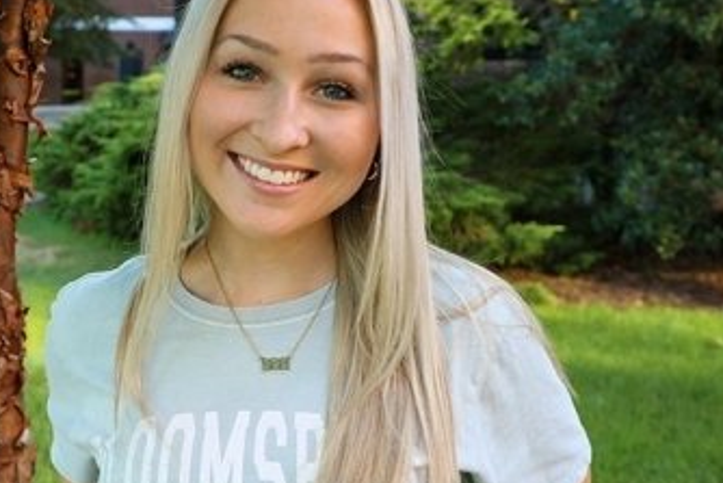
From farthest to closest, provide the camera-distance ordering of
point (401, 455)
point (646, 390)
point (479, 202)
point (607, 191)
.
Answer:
point (607, 191), point (479, 202), point (646, 390), point (401, 455)

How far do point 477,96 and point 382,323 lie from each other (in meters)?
6.75

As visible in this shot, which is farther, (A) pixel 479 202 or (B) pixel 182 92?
(A) pixel 479 202

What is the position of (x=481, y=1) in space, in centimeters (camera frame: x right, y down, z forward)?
(79, -159, 731)

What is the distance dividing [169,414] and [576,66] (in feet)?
20.5

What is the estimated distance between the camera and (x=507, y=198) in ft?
24.2

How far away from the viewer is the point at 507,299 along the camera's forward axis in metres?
1.55

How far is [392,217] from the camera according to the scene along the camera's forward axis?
1.48m

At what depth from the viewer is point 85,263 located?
8.53 meters

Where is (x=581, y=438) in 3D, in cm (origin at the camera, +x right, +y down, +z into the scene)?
(29, 26, 154)

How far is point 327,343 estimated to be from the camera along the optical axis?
1.50 meters

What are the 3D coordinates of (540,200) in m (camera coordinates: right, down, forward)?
(1.25, -0.29, 7.92)

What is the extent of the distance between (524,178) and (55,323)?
6.50m

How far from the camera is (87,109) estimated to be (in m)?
12.2

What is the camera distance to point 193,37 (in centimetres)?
152

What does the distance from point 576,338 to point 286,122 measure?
5.15 m

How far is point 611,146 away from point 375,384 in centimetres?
688

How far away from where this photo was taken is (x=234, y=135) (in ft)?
4.88

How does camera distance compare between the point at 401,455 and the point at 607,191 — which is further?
the point at 607,191

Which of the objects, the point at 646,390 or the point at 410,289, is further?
the point at 646,390

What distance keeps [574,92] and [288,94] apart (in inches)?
256

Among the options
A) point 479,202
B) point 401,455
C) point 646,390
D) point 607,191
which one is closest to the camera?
point 401,455

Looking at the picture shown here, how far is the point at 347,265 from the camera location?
157cm
